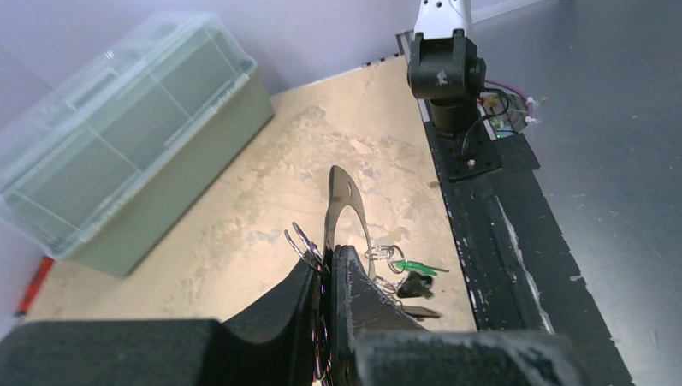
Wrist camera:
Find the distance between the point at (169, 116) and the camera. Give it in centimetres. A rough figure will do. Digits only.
56
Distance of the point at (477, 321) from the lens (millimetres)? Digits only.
376
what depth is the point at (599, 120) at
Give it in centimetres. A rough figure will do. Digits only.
46
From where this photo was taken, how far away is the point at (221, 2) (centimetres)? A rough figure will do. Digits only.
67
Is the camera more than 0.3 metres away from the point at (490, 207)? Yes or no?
Yes.
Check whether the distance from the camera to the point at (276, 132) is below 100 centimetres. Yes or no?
Yes.
